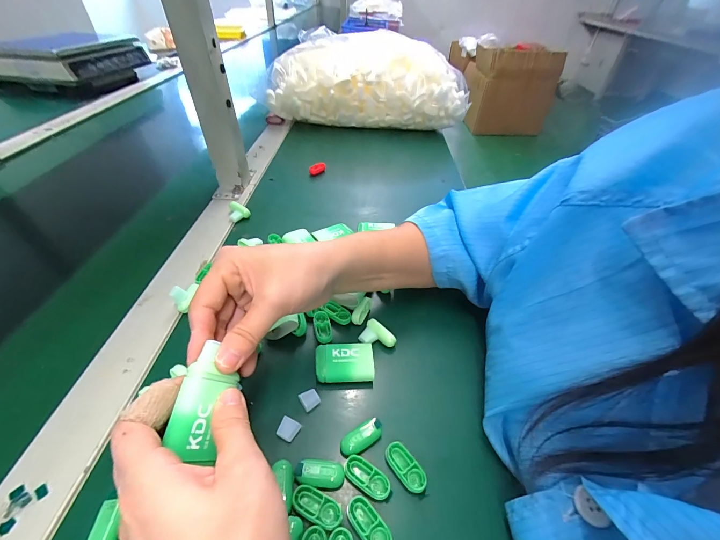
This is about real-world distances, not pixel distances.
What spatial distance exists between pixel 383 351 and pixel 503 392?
0.11 meters

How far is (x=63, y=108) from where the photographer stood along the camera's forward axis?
79.3 cm

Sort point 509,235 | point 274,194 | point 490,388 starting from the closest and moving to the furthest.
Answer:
point 490,388, point 509,235, point 274,194

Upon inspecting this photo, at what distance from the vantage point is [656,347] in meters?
0.18

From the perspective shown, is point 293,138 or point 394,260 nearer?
point 394,260

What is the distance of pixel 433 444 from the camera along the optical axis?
0.24m

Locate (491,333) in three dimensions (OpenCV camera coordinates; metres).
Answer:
(0.106, 0.051, 0.249)

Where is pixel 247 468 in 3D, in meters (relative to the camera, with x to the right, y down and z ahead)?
(-0.053, 0.094, 0.146)

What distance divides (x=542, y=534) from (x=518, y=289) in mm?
151

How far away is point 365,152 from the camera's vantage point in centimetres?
62.3

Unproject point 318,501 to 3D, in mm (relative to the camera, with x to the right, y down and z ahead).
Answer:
(-27, 151, 202)

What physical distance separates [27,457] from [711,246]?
0.44 metres

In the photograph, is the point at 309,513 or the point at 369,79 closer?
the point at 309,513

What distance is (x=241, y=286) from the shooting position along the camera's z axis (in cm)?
21.6

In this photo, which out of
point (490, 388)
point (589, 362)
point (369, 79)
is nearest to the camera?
point (589, 362)

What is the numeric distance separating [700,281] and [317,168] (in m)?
0.48

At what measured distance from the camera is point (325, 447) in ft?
0.78

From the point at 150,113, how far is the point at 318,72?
0.68m

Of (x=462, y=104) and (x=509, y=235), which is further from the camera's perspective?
(x=462, y=104)

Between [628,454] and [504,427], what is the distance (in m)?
0.07

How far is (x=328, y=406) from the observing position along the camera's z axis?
10.05 inches

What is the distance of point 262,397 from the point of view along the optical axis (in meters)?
0.26

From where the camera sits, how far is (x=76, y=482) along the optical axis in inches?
8.17
